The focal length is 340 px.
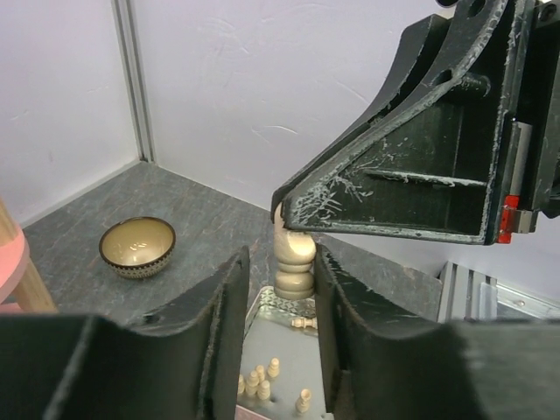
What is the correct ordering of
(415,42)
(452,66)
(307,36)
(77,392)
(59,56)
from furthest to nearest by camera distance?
(59,56) > (307,36) > (415,42) > (452,66) > (77,392)

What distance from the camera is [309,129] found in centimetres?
63.3

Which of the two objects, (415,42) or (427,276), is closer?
(415,42)

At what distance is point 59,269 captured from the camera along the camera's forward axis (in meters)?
0.547

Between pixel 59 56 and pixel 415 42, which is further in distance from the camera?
pixel 59 56

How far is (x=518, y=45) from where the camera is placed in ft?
0.418

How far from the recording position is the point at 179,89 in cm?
71.6

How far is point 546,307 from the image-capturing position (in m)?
0.584

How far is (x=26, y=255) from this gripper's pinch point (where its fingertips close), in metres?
0.312

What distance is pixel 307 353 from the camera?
1.570 ft

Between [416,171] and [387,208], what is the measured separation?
19 mm

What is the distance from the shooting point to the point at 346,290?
101 millimetres

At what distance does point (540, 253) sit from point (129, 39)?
0.861 m

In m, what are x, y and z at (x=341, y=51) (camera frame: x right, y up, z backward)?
(0.089, 0.252, -0.540)

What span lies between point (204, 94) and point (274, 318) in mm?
463

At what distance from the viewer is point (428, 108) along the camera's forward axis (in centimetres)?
13.4

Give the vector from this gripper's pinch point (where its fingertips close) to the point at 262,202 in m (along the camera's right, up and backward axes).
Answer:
(-0.048, 0.038, -0.628)

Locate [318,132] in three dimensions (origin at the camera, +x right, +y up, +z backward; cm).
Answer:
(6.1, 14.3, -62.8)

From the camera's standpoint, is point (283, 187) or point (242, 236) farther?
point (242, 236)

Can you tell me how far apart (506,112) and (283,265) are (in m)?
0.104

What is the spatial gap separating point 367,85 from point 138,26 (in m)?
0.476

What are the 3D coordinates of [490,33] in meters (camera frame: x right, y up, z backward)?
(0.075, 0.065, -0.124)

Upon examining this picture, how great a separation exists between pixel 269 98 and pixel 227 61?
104mm

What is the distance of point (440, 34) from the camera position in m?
0.151

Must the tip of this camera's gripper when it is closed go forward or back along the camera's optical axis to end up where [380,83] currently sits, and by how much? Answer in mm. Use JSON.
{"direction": "forward", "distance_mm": 388}

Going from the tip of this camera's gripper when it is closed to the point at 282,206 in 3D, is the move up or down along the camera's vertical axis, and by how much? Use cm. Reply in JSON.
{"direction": "up", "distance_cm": 2.1}

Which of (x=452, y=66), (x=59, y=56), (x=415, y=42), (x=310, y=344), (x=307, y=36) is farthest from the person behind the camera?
(x=59, y=56)
